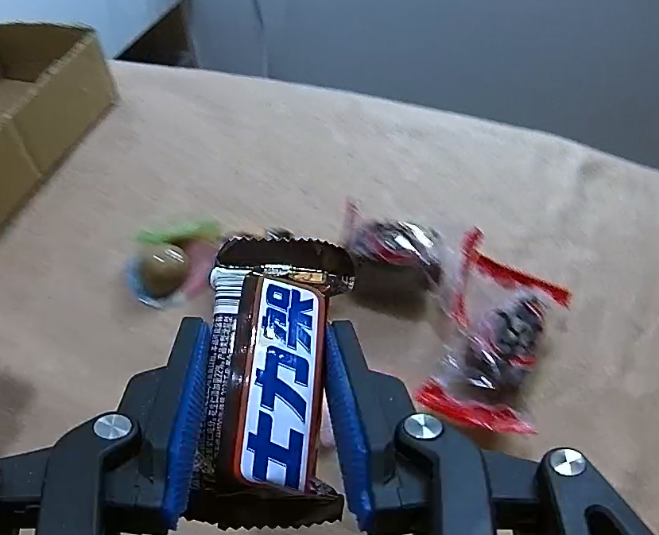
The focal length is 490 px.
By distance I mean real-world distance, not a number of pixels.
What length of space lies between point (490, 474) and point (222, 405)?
0.194ft

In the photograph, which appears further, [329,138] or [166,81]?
[166,81]

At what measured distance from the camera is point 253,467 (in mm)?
97

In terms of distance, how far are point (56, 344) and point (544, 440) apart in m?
0.245

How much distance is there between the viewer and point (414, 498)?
73mm

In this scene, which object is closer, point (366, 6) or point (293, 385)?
point (293, 385)

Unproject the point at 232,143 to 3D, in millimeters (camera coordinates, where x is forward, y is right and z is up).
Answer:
(309, -63, 81)

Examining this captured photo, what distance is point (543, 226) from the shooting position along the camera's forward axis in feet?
0.882

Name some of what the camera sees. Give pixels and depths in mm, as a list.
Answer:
- brown chocolate bar [273, 384]: 107 mm
- wrapped brown ball [162, 265]: 240 mm

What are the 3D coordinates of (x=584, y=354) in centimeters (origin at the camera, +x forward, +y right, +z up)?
(22.4, 13.1, -4.7)

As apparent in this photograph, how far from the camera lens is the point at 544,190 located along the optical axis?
11.15 inches

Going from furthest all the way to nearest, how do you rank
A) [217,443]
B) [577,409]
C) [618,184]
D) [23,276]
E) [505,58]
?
[505,58]
[618,184]
[23,276]
[577,409]
[217,443]

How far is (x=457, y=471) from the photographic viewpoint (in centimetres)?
7.3

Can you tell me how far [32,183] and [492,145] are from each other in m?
0.309

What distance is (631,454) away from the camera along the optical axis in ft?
0.631

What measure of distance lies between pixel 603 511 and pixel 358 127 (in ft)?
0.939

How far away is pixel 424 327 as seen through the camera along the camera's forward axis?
237 mm

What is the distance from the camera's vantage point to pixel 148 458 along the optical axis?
2.92 inches
